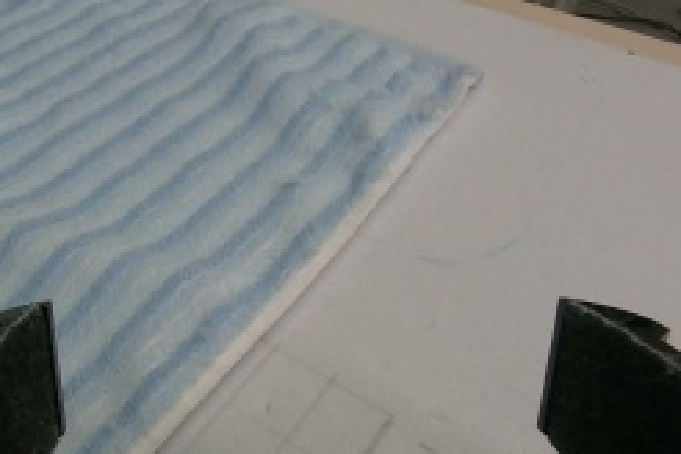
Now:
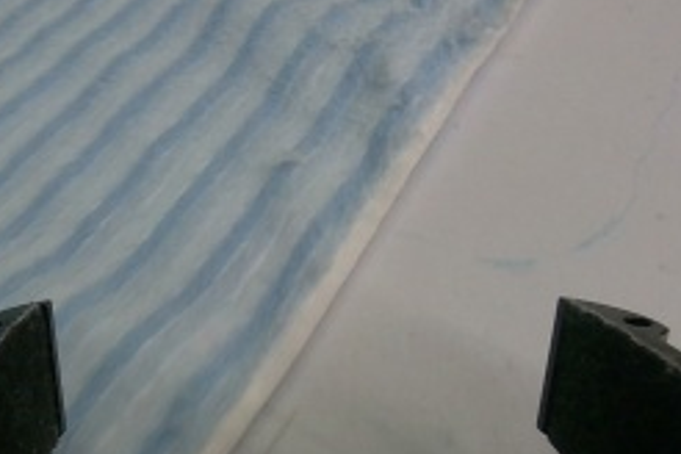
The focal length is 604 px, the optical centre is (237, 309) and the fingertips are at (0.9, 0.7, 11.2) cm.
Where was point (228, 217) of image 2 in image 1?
[245, 215]
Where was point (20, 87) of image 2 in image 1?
[87, 113]
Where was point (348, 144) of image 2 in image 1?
[337, 175]
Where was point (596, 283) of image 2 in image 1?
[498, 282]
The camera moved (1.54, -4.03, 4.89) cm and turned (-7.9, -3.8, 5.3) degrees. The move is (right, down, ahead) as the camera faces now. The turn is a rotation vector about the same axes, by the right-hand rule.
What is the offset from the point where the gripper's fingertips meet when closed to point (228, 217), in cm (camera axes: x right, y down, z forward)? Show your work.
Match in image 1: (245, 215)
Lens distortion: small
Without the rotation = (245, 215) rotated by (7.9, 3.8, -5.3) degrees = (273, 125)
Shift in y = 125 − 217 = -92 px
Pixels from centre = 125 − 309 = -184 px
Depth = (focal length × move down − pixels from centre × move ahead) / shift = (604 × (-4.03) − (-184) × 4.89) / (-92) = (-2434.12 − (-899.76)) / (-92) = -1534.36 / (-92) = 16.7 cm
Right of the camera = (x − centre x) × depth / focal length = (228 − 237) × 16.7 / 604 = -0.2 cm
Down from the camera = (y − centre y) × depth / focal length = (217 − 309) × 16.7 / 604 = -2.5 cm
From the fingertips = (right, down, depth) − fingertips = (-0.2, -2.5, 16.7) − (0.9, 0.7, 11.2) = (-1.1, -3.2, 5.5) cm
Would closing now pinch that exact spot? no
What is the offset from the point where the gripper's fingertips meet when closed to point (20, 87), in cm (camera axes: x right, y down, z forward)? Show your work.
Match in image 1: (87, 113)
Lens distortion: small
Without the rotation = (87, 113) rotated by (7.9, 3.8, -5.3) degrees = (100, 34)
Shift in x = 100 − 20 = 80 px
Pixels from centre = 100 − 237 = -137 px
Depth = (focal length × move right − pixels from centre × move ahead) / shift = (604 × 1.54 − (-137) × 4.89) / 80 = (930.16 − (-669.93)) / 80 = 1600.09 / 80 = 20.0 cm
Right of the camera = (x − centre x) × depth / focal length = (20 − 237) × 20.0 / 604 = -7.2 cm
Down from the camera = (y − centre y) × depth / focal length = (87 − 309) × 20.0 / 604 = -7.4 cm
From the fingertips = (right, down, depth) − fingertips = (-7.2, -7.4, 20.0) − (0.9, 0.7, 11.2) = (-8.1, -8.1, 8.8) cm
Would closing now pinch that exact spot? no
